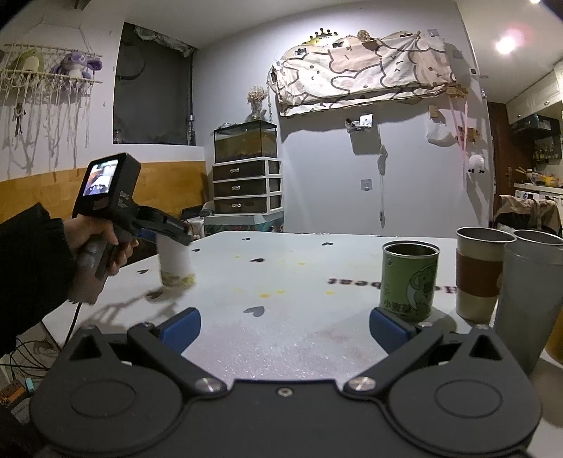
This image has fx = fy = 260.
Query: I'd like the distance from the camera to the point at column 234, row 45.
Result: I'd estimate 1.322 m.
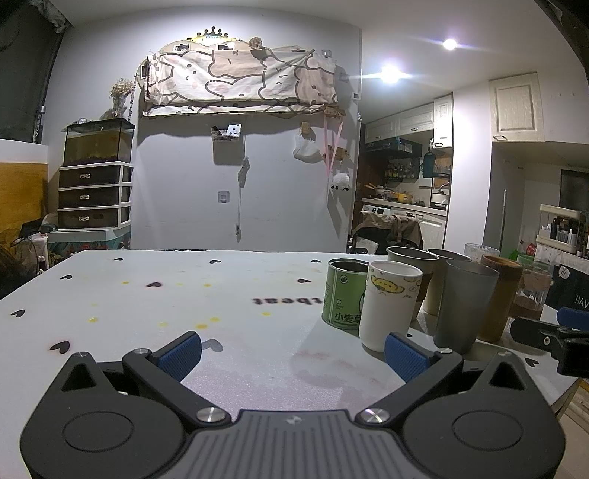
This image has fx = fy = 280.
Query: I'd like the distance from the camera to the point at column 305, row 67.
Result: I'd estimate 1.213 m.
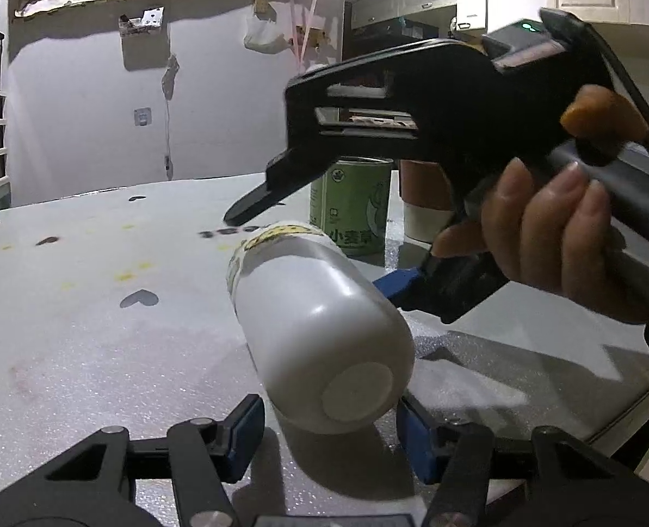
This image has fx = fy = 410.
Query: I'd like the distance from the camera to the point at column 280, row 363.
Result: I'd estimate 0.117 m.
